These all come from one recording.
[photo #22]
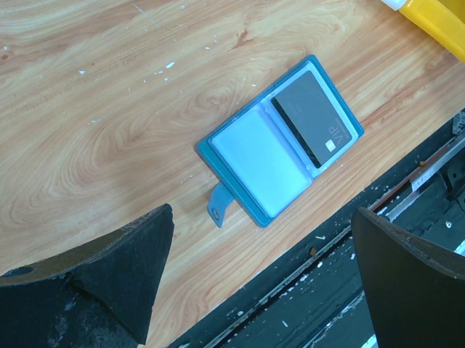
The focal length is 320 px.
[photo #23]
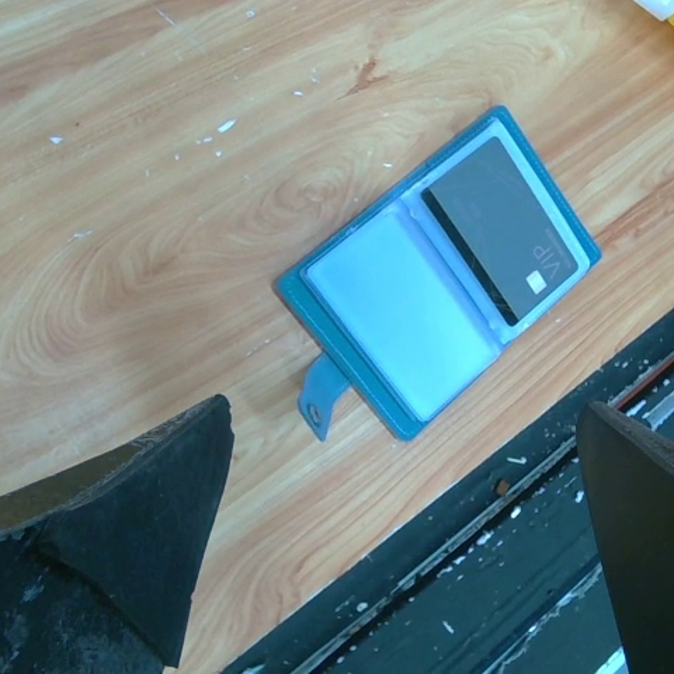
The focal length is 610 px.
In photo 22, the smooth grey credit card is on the right.
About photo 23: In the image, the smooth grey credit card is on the right.
